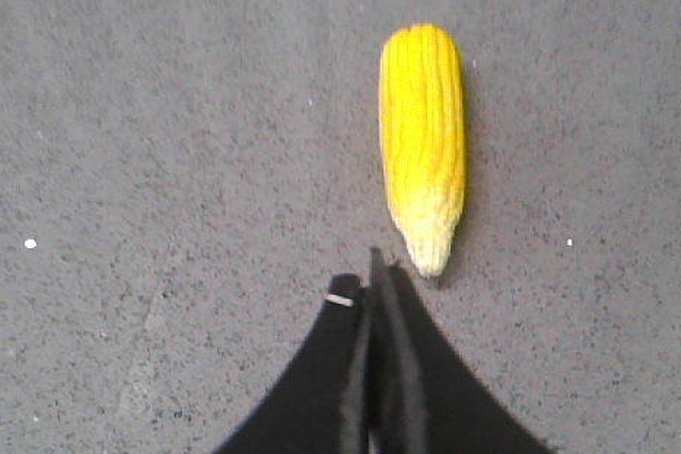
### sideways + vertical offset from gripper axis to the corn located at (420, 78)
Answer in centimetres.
It's 3.1 cm right and 4.9 cm down.

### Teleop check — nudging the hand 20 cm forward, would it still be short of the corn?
yes

